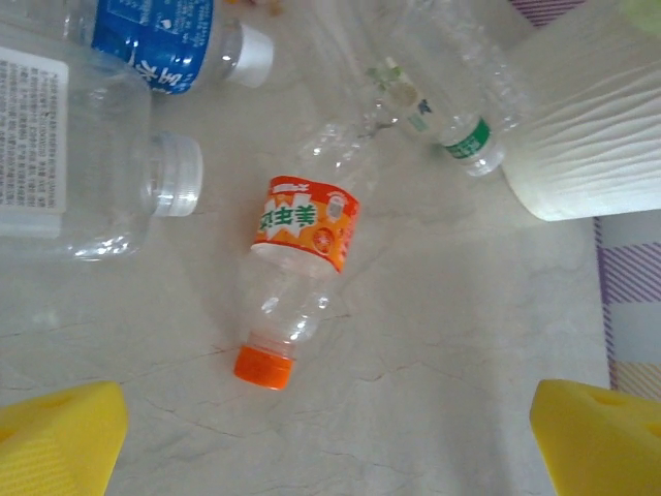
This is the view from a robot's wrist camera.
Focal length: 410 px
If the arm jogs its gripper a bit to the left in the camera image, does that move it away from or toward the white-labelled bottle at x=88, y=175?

toward

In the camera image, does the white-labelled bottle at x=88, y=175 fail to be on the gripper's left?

no

